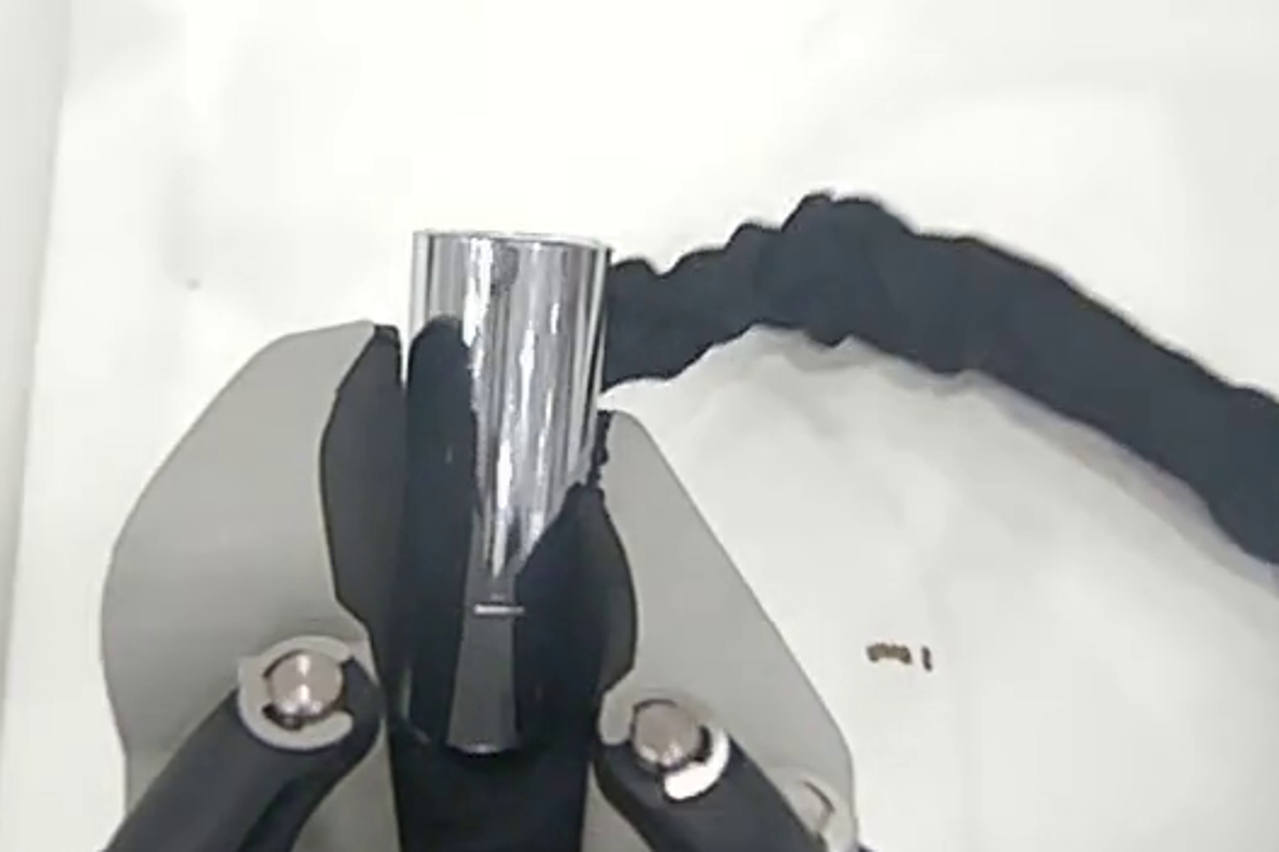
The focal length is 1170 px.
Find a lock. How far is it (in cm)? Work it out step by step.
Location: (501, 384)
Edges: (465, 746), (513, 236)
Size in the image = √((513 − 465)² + (746 − 236)²) = 512 px
Real size ≈ 4.7 cm
Depth = focal length × real size / size in the image = 1170 × 4.7 / 512 = 10.7 cm
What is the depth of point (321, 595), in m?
0.088
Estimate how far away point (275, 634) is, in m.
0.088
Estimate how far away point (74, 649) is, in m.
0.233
